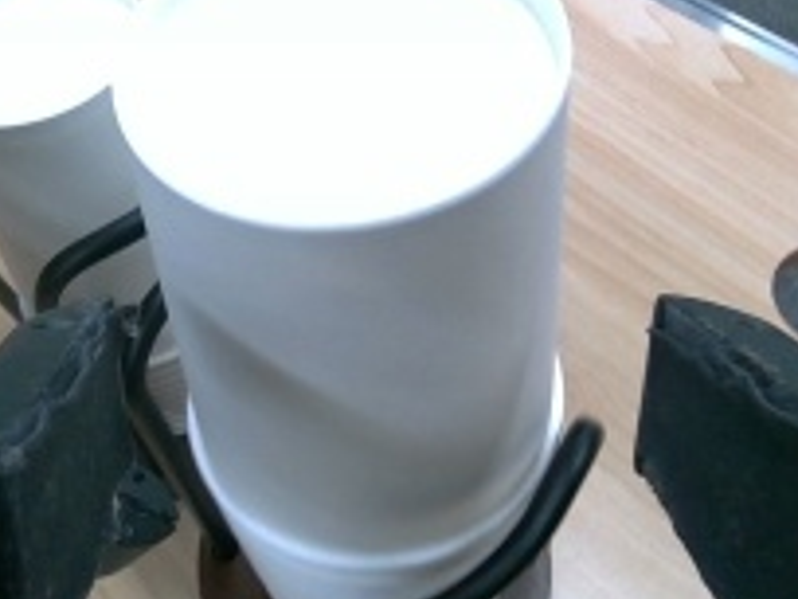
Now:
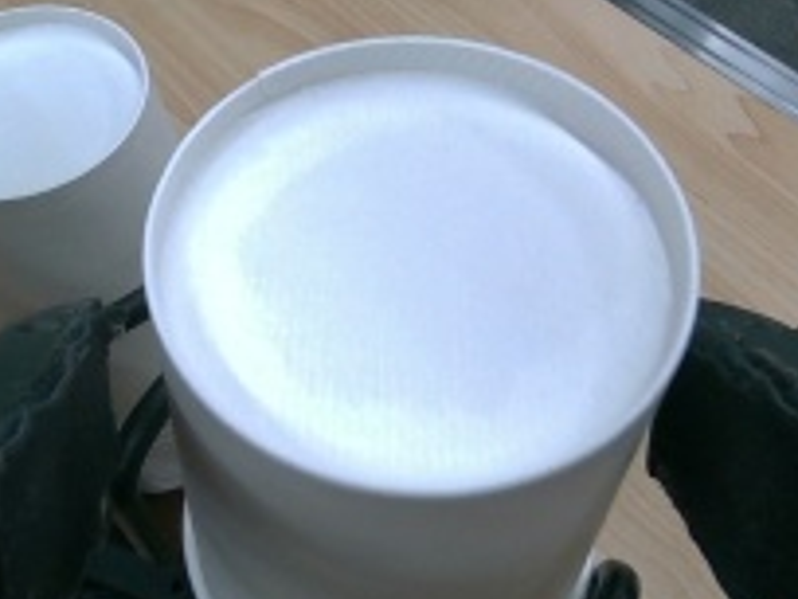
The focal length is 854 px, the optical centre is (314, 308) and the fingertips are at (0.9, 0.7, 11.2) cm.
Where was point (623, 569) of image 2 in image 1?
[587, 422]
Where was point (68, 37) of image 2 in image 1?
out of view
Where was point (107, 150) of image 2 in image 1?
[105, 80]
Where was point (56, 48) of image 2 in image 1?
[61, 2]
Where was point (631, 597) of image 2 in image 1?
[594, 440]
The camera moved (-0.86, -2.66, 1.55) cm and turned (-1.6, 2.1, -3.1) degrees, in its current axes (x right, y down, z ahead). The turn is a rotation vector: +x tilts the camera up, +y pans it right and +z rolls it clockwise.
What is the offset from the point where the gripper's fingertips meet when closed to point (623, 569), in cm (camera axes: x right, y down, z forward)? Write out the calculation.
Match in image 1: (587, 422)
Lens distortion: small
Corrected for the turn = (587, 422) rotated by (1.6, -2.1, 3.1) degrees = (546, 410)
Parallax in y = 410 - 569 = -159 px
Pixels from centre = 410 - 308 = 102 px
Depth = (focal length * move down - pixels from centre * move ahead) / parallax = (854 * (-2.66) - 102 * 1.55) / (-159) = (-2271.64 - 158.1) / (-159) = -2429.74 / (-159) = 15.3 cm
Right of the camera = (x - centre x) * depth / focal length = (623 - 314) * 15.3 / 854 = 5.5 cm
Down from the camera = (y - centre y) * depth / focal length = (569 - 308) * 15.3 / 854 = 4.7 cm
Offset = (right, down, depth) - fingertips = (5.5, 4.7, 15.3) - (0.9, 0.7, 11.2) = (4.6, 4.0, 4.1) cm
Between the fingers? no
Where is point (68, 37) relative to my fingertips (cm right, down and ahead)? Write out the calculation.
Match in image 1: out of view, so can't triangulate
Depth ~ 18.6 cm
Right of the camera = (x - centre x) * depth / focal length = (68 - 314) * 18.6 / 854 = -5.4 cm
Down from the camera = (y - centre y) * depth / focal length = (37 - 308) * 18.6 / 854 = -5.9 cm
Offset = (right, down, depth) - fingertips = (-5.4, -5.9, 18.6) - (0.9, 0.7, 11.2) = (-6.3, -6.6, 7.4) cm
Between the fingers? no
